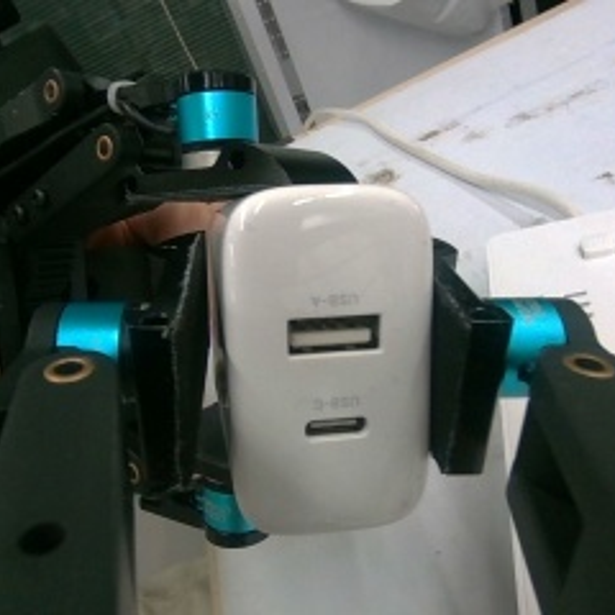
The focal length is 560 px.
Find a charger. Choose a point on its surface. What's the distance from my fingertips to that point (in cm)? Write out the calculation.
Where the fingertips would meet: pixel (297, 338), depth ~ 11.2 cm
Charger: pixel (319, 249), depth ~ 8.8 cm
Forward = object depth - fingertip depth = 8.8 - 11.2 = -2.4 cm
Right of the fingertips ~ 0.2 cm
Down from the fingertips ~ -1.5 cm
Distance = sqrt(forward**2 + right**2 + down**2) = sqrt((-2.4)**2 + 0.2**2 + (-1.5)**2) = 2.8 cm
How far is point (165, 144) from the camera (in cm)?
11.3
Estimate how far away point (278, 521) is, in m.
0.09
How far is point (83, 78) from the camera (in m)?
0.12
